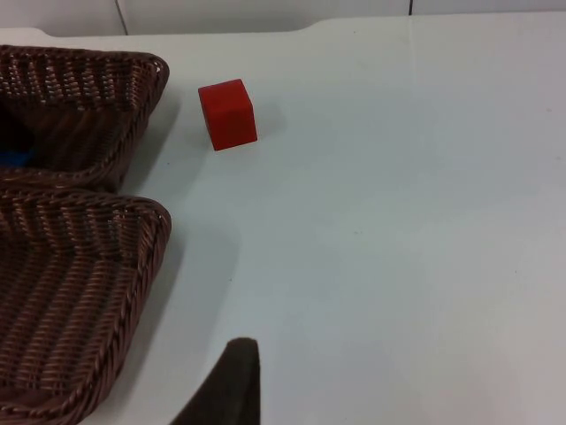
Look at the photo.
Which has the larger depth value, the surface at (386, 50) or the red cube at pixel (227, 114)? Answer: The surface at (386, 50).
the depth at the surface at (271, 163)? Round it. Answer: 22 in.
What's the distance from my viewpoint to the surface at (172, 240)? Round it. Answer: 20 in.
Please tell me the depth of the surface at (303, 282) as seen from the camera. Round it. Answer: 18 in.
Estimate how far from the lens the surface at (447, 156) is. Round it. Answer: 22 in.
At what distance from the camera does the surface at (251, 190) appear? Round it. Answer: 21 in.
